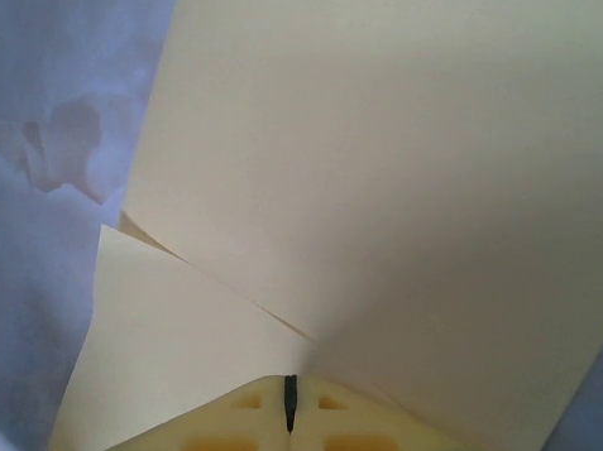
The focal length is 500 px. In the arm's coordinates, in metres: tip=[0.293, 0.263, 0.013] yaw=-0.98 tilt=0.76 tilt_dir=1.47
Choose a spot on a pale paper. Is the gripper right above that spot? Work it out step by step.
Pale paper: at (417, 138)
Going straight down, the gripper lands at: (303, 398)
Gap right in the image ≈ 0.023 m
Gap up in the image ≈ 0.048 m
Image right, in the arm's axes = (cos(yaw), sin(yaw)) = (cos(-0.98), sin(-0.98)) = (0.557, -0.830)
Image up, in the arm's axes = (-sin(yaw), cos(yaw)) = (0.830, 0.557)
Move = gap right × image right + gap up × image up = 0.023 × (0.557, -0.830) + 0.048 × (0.830, 0.557) = (0.053, 0.008) m
New position = tip + move = (0.293, 0.263) + (0.053, 0.008) = (0.346, 0.271) m
Distance to move = √(0.053² + 0.008²) = 0.054 m
Lined up (within 0.02 m)? 0.054 ≥ 0.02, so no
